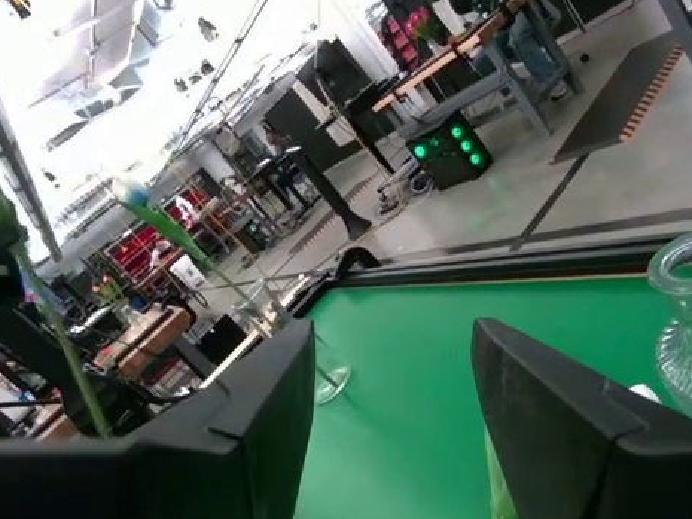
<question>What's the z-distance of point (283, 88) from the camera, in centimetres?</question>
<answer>532.0 centimetres</answer>
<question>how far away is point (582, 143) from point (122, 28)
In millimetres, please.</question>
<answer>4376 millimetres</answer>
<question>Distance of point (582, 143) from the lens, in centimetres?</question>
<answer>286.0 centimetres</answer>
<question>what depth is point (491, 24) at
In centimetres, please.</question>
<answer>322.9 centimetres</answer>
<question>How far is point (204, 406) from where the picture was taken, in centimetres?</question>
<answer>6.5 centimetres</answer>
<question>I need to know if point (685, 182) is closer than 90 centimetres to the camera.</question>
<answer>nope</answer>
